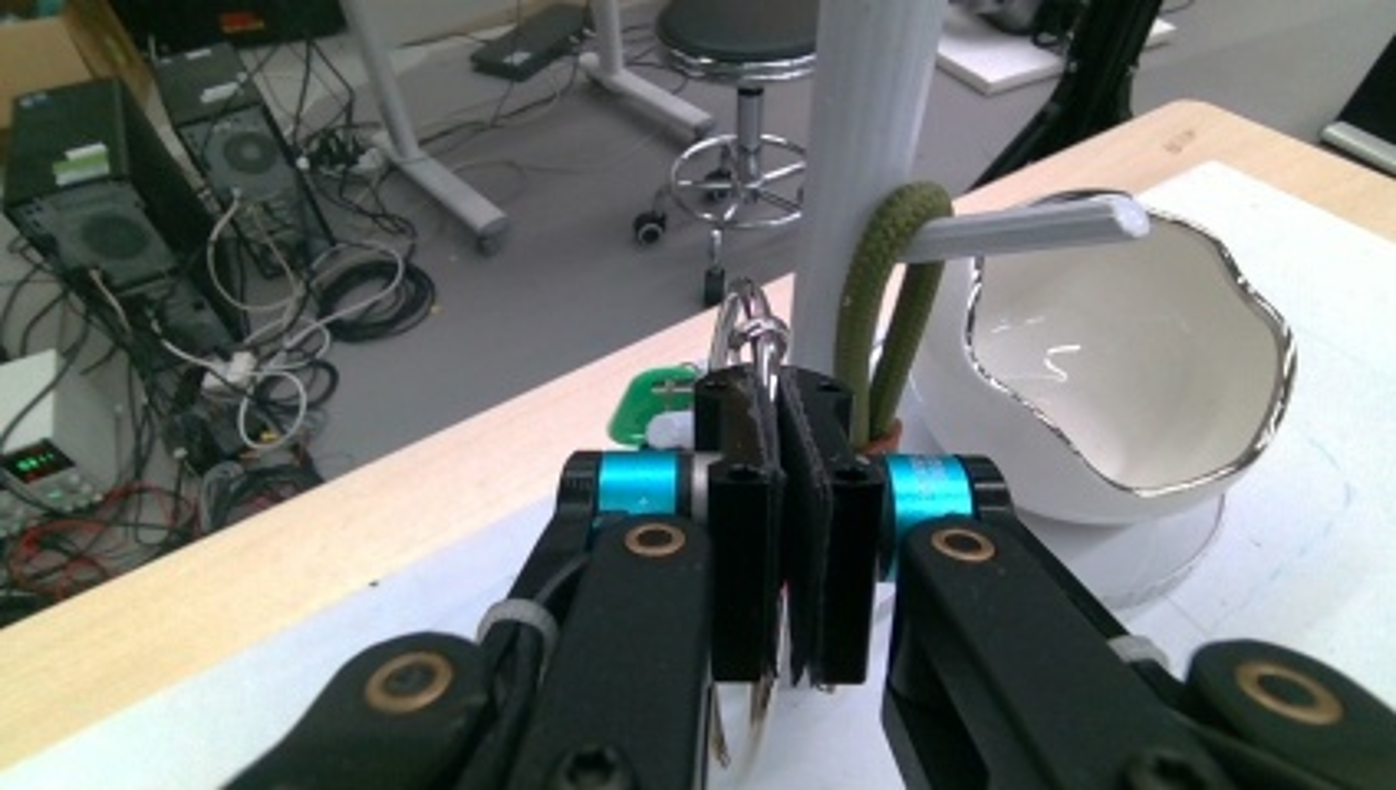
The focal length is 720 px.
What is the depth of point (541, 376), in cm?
127.6
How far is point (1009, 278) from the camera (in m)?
0.289
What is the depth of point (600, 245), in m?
1.508
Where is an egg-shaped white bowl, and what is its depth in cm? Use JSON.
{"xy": [1101, 373], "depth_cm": 32.2}
